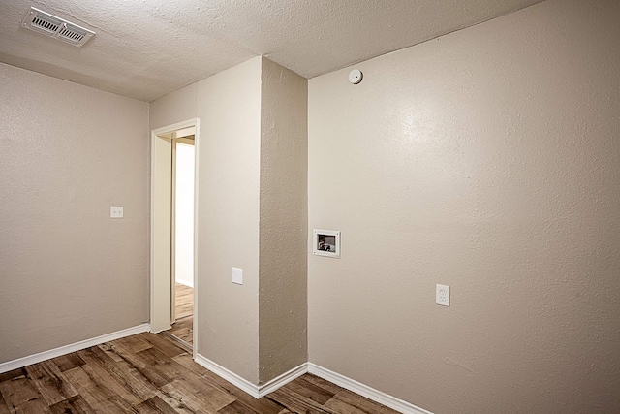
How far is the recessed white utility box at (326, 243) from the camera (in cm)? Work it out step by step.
Edges: (326, 229), (326, 256)
Physical size ~ 22.1 cm
Apparent size = 256 - 229 = 27 px
Focal length ~ 320 px
Distance from the camera = focal length * physical size / apparent size = 320 * 22.1 / 27 = 261.9 cm
